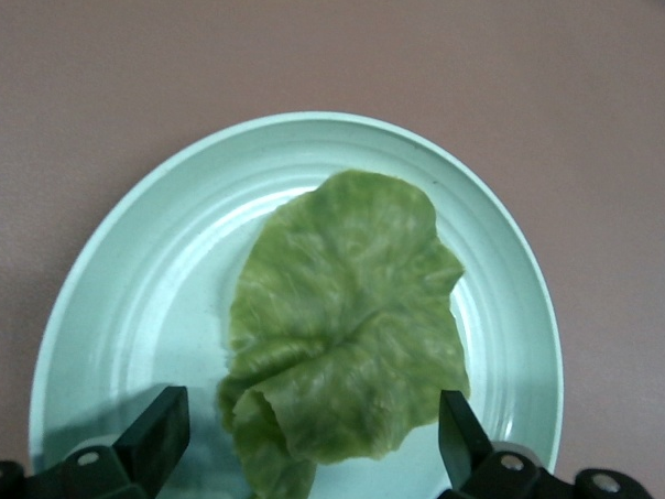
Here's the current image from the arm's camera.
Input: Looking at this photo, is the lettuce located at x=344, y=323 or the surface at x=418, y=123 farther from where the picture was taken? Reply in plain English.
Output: As for the lettuce located at x=344, y=323 and the surface at x=418, y=123, the farther away is the surface at x=418, y=123.
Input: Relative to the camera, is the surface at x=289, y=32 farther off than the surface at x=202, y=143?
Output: Yes.
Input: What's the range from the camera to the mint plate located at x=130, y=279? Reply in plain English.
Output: The distance from the camera to the mint plate located at x=130, y=279 is 14 cm.
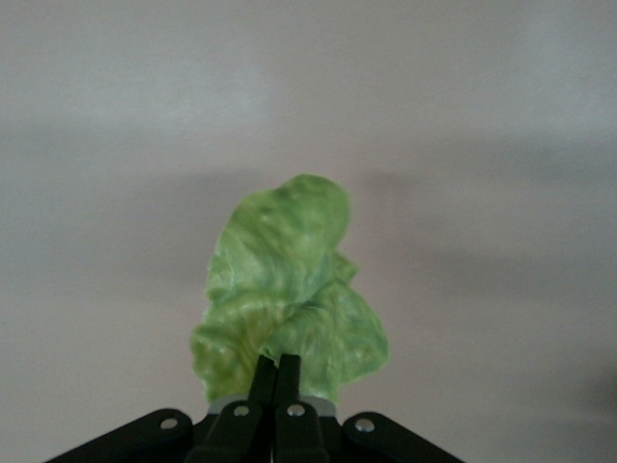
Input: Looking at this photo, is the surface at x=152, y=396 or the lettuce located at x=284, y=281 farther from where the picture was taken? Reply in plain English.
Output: As for the surface at x=152, y=396 and the lettuce located at x=284, y=281, the farther away is the surface at x=152, y=396.
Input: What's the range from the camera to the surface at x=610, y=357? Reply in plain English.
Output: The distance from the camera to the surface at x=610, y=357 is 34 cm.
